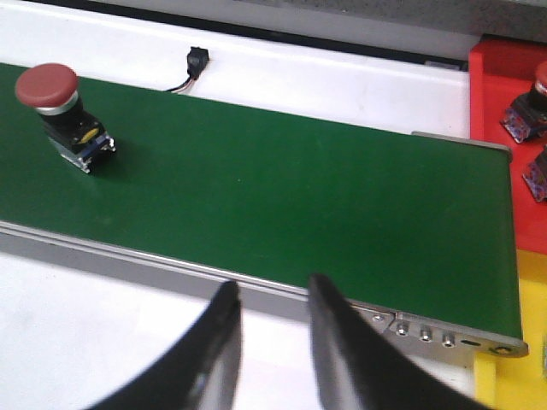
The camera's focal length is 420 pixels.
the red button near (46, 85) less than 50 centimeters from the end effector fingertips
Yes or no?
Yes.
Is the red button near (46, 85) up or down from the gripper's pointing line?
Up.
